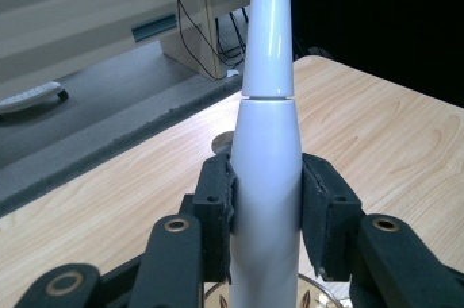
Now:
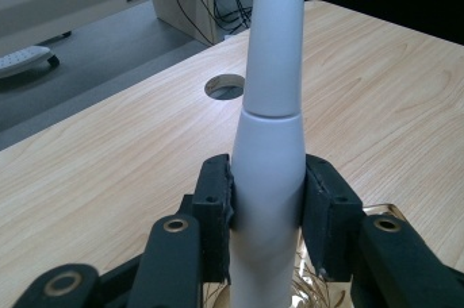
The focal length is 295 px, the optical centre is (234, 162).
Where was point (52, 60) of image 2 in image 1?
[61, 94]
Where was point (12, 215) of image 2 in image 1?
[32, 275]
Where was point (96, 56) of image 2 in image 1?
[104, 89]
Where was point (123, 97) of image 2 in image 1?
[135, 154]
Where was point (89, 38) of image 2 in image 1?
[98, 72]
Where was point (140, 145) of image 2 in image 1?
[151, 203]
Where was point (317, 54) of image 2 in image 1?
[316, 112]
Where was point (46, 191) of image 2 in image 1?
[64, 250]
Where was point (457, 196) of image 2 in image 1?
[451, 261]
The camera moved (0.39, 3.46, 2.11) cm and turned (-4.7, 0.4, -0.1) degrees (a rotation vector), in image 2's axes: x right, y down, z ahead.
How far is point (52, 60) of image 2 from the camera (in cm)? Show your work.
In image 1: (61, 94)
Lens distortion: small
With the camera's turn undone = (61, 94) rotated by (4.7, -0.4, 0.1) degrees = (54, 67)
Disparity in y = 67 - 60 = 7 px, too small to triangulate
Estimated depth ≈ 156.0 cm
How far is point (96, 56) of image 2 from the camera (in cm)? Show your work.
In image 1: (104, 89)
Lens distortion: small
With the camera's turn undone = (104, 89) rotated by (4.7, -0.4, 0.1) degrees = (98, 62)
Disparity in y = 62 - 56 = 6 px, too small to triangulate
Estimated depth ≈ 156.8 cm
